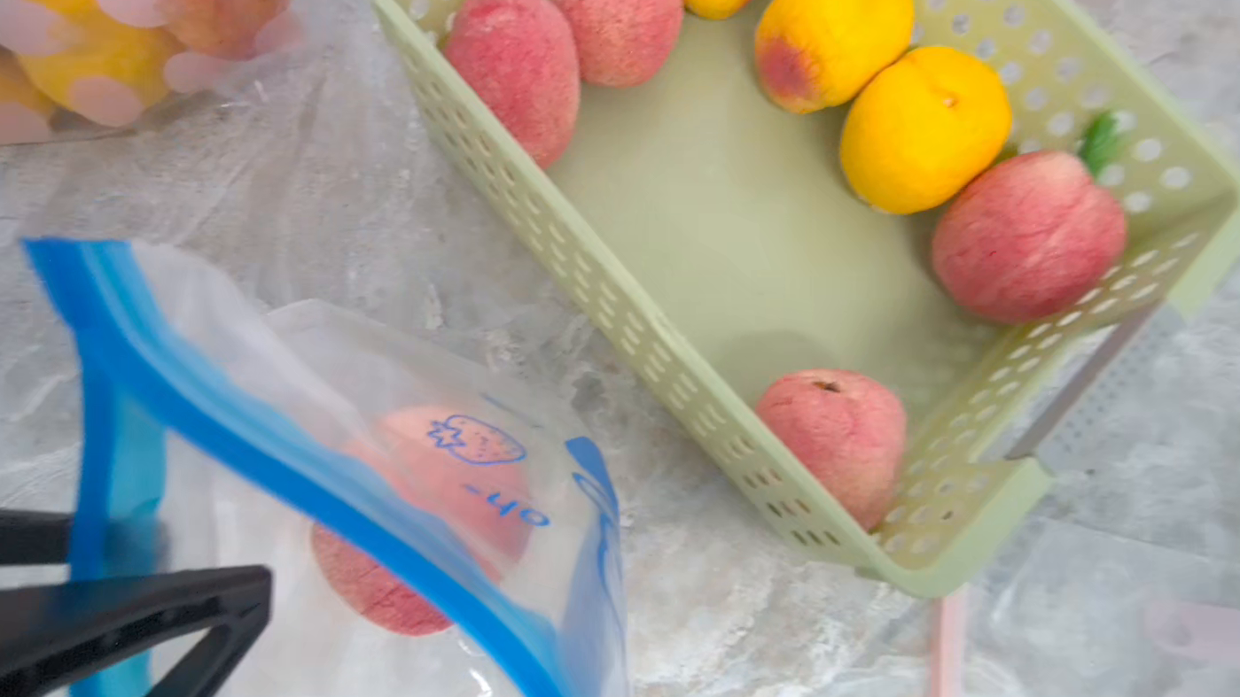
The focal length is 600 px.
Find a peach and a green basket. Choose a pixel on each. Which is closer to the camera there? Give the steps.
Peach: at (1028, 239), depth ≈ 25.4 cm
Green basket: at (704, 231), depth ≈ 30.3 cm
Compare the depths: 25.4 < 30.3
Answer: peach
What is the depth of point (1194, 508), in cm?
29.6
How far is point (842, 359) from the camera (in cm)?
29.7
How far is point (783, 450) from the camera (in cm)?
20.4
